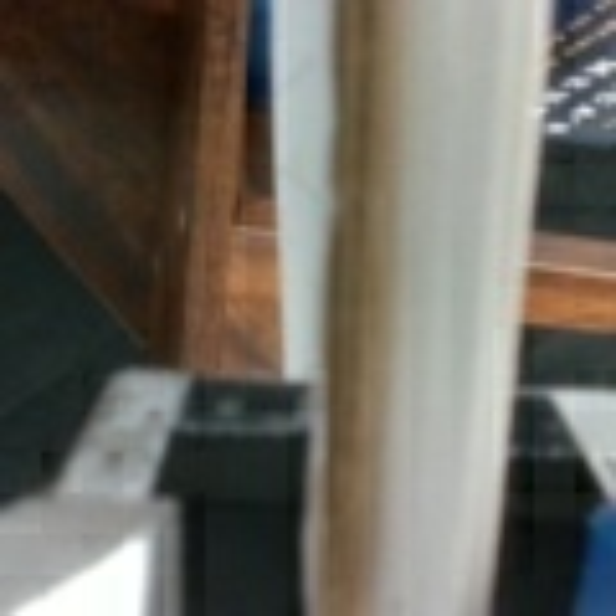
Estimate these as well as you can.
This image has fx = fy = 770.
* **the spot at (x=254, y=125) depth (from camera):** 0.38 m.
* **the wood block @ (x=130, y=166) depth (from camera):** 0.37 m.
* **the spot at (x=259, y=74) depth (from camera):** 0.35 m.
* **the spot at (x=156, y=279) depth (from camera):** 0.35 m.
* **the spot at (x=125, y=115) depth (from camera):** 0.38 m.
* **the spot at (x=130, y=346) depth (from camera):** 0.66 m.
